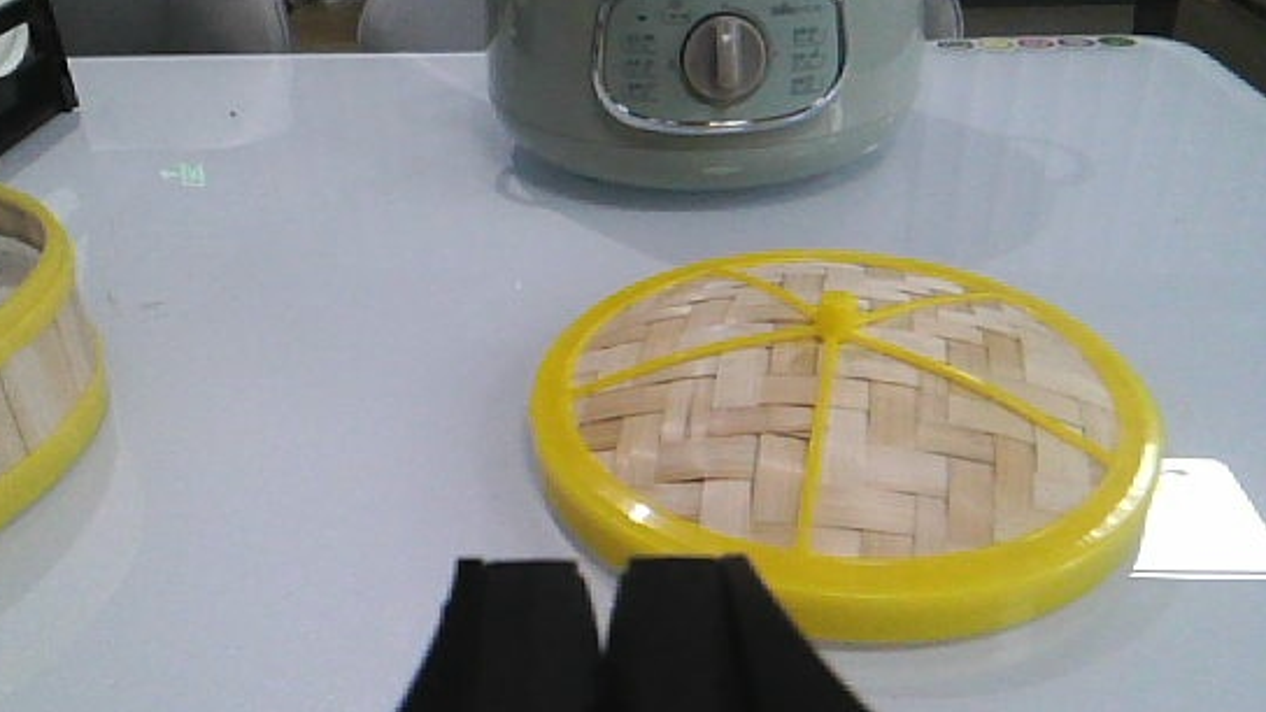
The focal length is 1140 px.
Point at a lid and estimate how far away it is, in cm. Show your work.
Position in the image: (927, 454)
Edge pixels: (536, 446), (1157, 446)
Size in the image = 1157 - 536 = 621 px
True size ≈ 20.5 cm
Distance from the camera = focal length × true size / size in the image = 1140 × 20.5 / 621 = 37.6 cm
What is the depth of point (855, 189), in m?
0.619
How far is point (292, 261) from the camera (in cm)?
56.5
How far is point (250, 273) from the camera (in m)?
0.554
